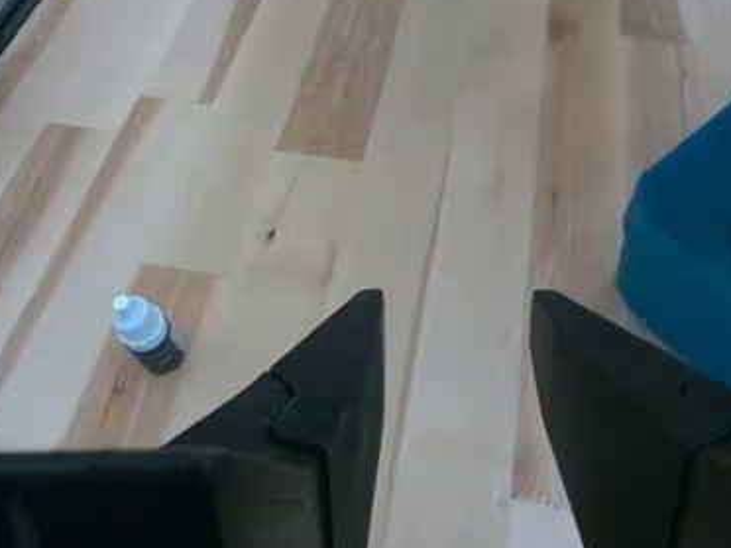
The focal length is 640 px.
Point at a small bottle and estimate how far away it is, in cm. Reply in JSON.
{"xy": [140, 321], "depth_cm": 24.0}
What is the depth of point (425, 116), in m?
0.34
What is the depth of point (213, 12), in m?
0.40
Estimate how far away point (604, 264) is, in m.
0.29
